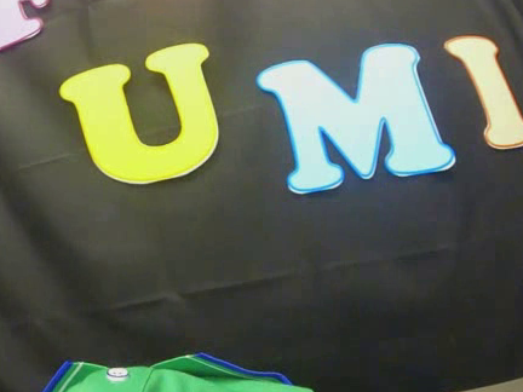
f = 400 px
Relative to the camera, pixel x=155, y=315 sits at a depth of 791 mm.
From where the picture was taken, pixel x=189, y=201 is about 809 mm away.
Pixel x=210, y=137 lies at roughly 809 mm from the camera.
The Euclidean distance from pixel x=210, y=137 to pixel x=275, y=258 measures 312 mm.
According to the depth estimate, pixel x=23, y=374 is 695 mm from the camera.
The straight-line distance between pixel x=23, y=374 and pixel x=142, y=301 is 357 mm.
